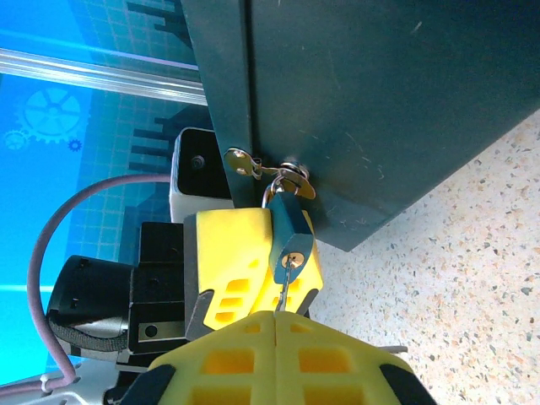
1. Okay, and how long is the small blue padlock, in centimetres?
3.5
2. So how far away from us is the small blue padlock in this picture, in centimetres?
11.4
